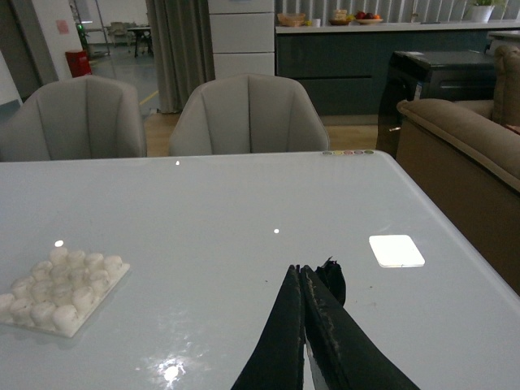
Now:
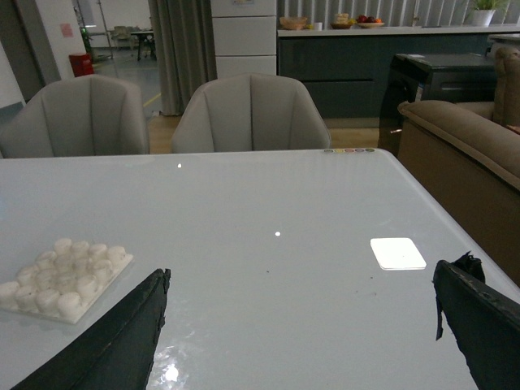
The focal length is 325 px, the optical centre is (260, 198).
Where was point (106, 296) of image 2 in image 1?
[102, 307]
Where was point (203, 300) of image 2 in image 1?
[201, 311]
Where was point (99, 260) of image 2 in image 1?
[96, 270]
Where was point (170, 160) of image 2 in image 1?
[167, 163]
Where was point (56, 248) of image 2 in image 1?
[52, 257]
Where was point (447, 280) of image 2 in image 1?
on the gripper
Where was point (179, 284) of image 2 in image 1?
[176, 295]
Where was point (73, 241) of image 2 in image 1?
[69, 251]
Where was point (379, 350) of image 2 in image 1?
hidden
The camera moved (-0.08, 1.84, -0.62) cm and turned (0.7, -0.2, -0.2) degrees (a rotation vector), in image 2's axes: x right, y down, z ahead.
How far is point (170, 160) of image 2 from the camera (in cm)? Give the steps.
In image 1: (167, 163)
Lens distortion: small
Without the rotation = (167, 163) rotated by (-0.7, 0.2, 0.2) degrees = (168, 167)
Shift in y = 167 - 160 = 7 px, too small to triangulate
Depth: about 83.7 cm
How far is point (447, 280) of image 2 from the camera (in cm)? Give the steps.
In image 1: it moves with the camera, so can't triangulate
Depth: about 9.3 cm
